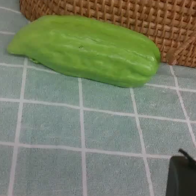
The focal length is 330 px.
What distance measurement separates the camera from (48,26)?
26.7 centimetres

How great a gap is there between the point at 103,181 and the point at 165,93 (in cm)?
11.7

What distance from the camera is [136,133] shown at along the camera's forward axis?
262mm

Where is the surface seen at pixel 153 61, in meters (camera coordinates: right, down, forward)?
(0.047, -0.030, 0.280)

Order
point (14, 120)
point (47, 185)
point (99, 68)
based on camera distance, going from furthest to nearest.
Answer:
point (99, 68)
point (14, 120)
point (47, 185)

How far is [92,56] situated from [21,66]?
6.1cm

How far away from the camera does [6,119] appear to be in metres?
0.237

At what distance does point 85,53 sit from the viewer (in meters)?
0.266

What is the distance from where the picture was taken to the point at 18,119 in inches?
9.45

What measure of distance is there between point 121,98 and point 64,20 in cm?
8.2

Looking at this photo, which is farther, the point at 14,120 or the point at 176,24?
the point at 176,24

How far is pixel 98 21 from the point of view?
0.947 ft

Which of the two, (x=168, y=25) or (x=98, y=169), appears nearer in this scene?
(x=98, y=169)

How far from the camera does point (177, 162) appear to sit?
4.30 inches

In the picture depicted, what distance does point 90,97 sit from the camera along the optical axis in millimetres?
276

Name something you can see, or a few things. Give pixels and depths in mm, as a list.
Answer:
- gourd (86, 50): 266 mm
- wicker basket (168, 3): 289 mm

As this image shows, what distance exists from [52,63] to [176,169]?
0.617 ft

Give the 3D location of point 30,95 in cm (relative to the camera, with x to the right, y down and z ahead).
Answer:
(-5.3, -0.2, 25.9)
